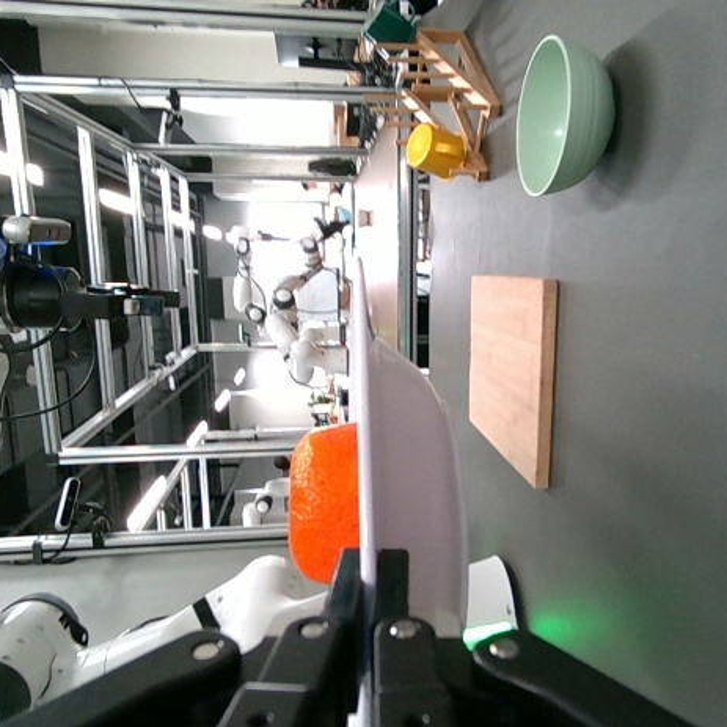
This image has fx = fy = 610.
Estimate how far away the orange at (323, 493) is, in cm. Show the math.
Actual size ~ 5.5 cm
Edge pixels: (323, 427), (323, 583)
Size in the image = 583 - 427 = 156 px
Distance = focal length * actual size / size in the image = 610 * 5.5 / 156 = 21.5 cm
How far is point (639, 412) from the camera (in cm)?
49.2
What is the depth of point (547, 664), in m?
0.11
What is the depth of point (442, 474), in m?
0.19
